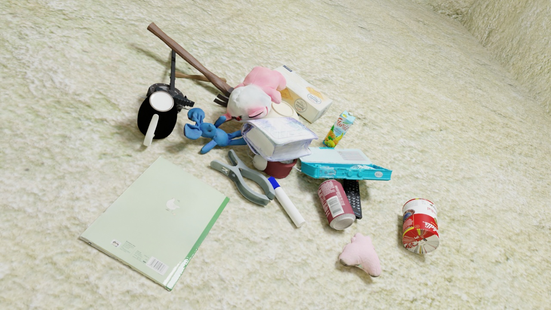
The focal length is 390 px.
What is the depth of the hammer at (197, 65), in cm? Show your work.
Opposite edges: (147, 28), (229, 96)
Physical size across the line of sight ≈ 29.6 cm
Size in pixels = √((229 − 147)² + (96 − 28)²) = 107 px
Distance = focal length × physical size / size in pixels = 390 × 29.6 / 107 = 107.9 cm
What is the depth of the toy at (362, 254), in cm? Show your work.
Opposite edges: (339, 254), (381, 271)
Physical size across the line of sight ≈ 10.1 cm
Size in pixels = √((381 − 339)² + (271 − 254)²) = 45 px
Distance = focal length × physical size / size in pixels = 390 × 10.1 / 45 = 87.5 cm
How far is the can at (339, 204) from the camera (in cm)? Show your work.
Opposite edges: (324, 181), (345, 228)
Physical size across the line of sight ≈ 12.5 cm
Size in pixels = √((345 − 324)² + (228 − 181)²) = 51 px
Distance = focal length × physical size / size in pixels = 390 × 12.5 / 51 = 95.6 cm
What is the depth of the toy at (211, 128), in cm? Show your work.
Opposite edges: (187, 112), (245, 144)
Physical size across the line of sight ≈ 15.9 cm
Size in pixels = √((245 − 187)² + (144 − 112)²) = 66 px
Distance = focal length × physical size / size in pixels = 390 × 15.9 / 66 = 94.0 cm
